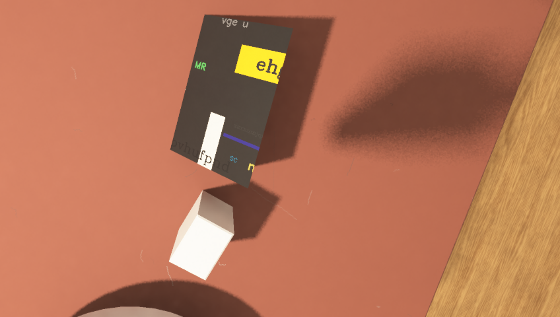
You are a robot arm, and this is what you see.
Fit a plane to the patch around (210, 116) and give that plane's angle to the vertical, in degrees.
Approximately 42°.
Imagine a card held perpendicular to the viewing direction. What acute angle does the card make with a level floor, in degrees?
Approximately 12°.
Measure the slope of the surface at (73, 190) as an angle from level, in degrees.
Approximately 0°.
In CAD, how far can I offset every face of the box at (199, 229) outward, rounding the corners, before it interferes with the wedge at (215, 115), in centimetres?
Approximately 1.9 cm.
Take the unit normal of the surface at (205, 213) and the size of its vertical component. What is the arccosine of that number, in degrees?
Approximately 90°.
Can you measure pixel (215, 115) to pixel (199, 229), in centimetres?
Approximately 6.1 cm.
